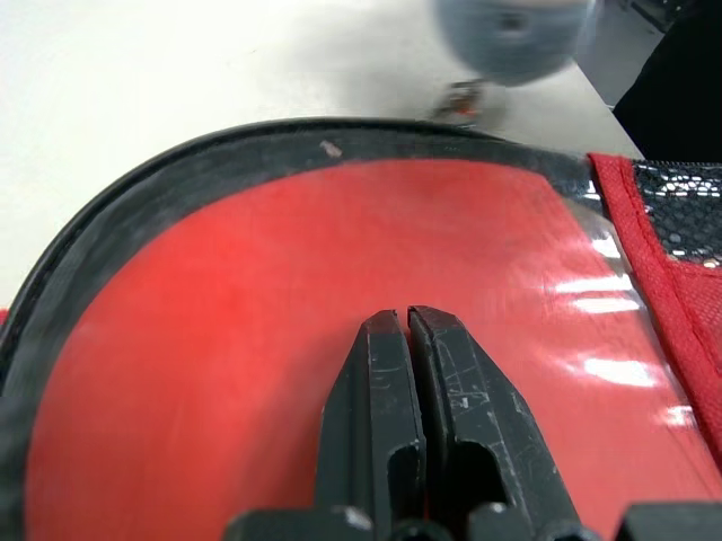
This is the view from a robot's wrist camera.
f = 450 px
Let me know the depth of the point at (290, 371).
Around 0.098 m.
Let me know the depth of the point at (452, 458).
Around 0.062 m.
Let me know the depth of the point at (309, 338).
Around 0.104 m.
